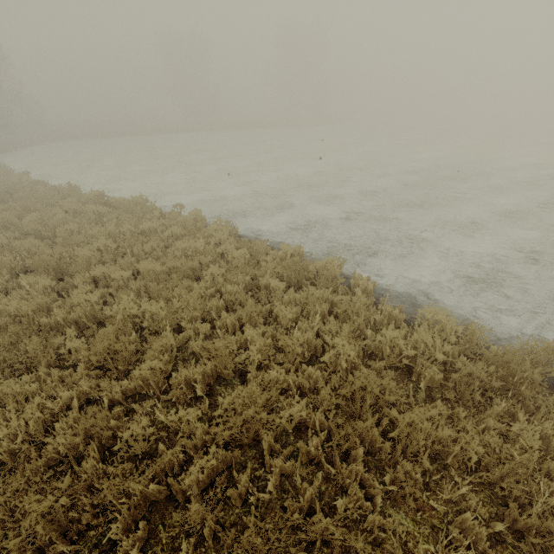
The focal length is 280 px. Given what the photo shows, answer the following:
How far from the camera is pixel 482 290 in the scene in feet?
19.9

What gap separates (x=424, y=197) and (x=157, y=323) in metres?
11.4

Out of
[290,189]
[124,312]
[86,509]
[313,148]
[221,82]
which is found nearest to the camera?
[86,509]

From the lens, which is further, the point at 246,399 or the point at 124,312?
the point at 124,312

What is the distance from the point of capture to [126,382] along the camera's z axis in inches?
155

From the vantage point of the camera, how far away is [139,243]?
7309 millimetres

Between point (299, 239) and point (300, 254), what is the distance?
154cm

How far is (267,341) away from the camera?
4434 mm

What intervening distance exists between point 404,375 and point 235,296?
124 inches

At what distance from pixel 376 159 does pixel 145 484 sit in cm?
2141

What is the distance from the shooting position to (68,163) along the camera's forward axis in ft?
82.3

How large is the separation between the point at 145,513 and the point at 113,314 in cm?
318

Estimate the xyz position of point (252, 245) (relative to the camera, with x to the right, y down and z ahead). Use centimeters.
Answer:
(-60, -77, 676)

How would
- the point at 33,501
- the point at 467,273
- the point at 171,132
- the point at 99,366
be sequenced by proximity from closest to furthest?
the point at 33,501 → the point at 99,366 → the point at 467,273 → the point at 171,132

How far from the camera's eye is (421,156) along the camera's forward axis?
2003 centimetres

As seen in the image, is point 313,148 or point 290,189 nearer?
point 290,189

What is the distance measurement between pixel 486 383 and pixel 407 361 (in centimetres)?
96

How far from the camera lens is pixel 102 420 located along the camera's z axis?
3.35m

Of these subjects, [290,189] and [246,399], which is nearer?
[246,399]

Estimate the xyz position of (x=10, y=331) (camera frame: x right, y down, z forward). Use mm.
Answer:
(-4144, 856, 4312)
